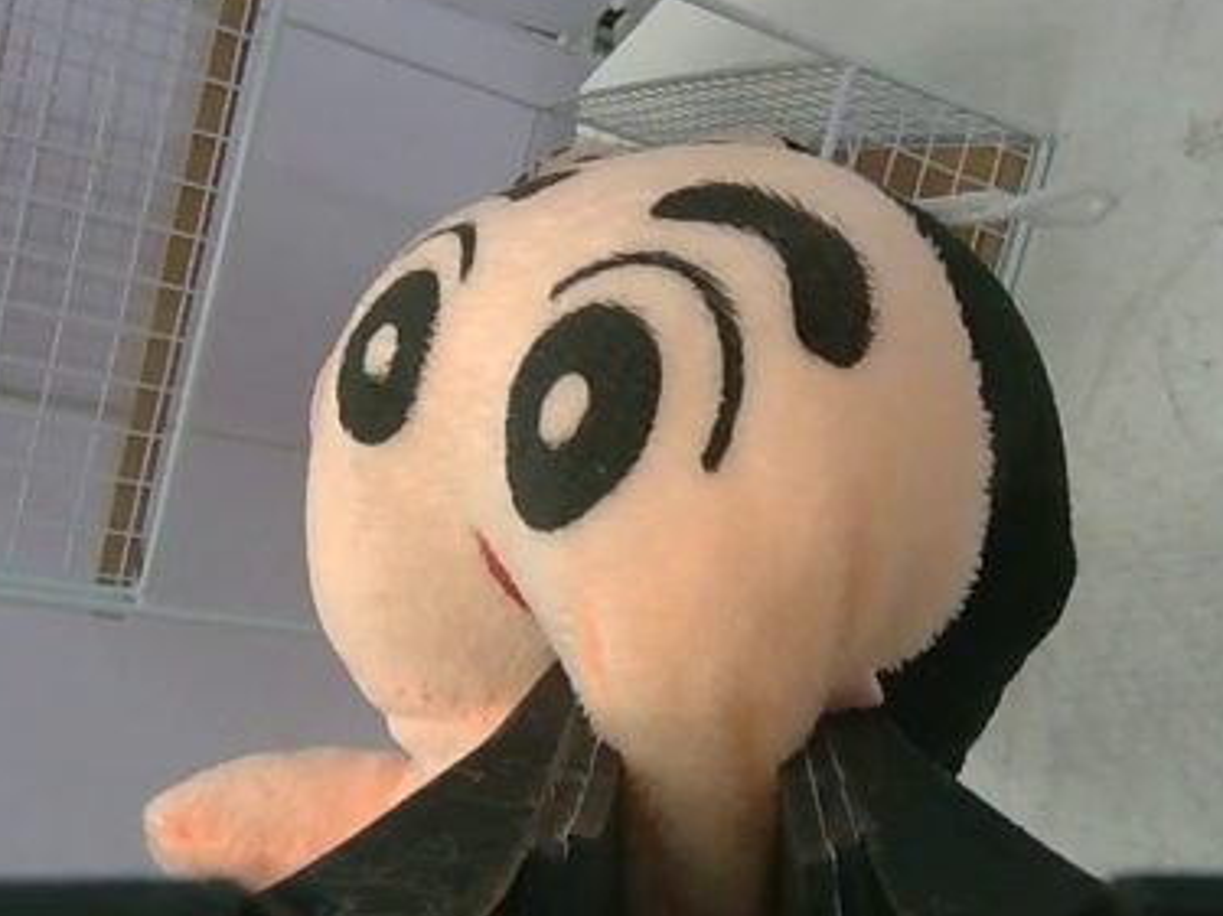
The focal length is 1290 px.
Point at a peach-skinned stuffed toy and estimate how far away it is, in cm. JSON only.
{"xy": [683, 425], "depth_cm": 10.8}
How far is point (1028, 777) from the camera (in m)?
0.38
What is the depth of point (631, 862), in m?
0.10
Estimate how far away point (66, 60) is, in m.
0.68
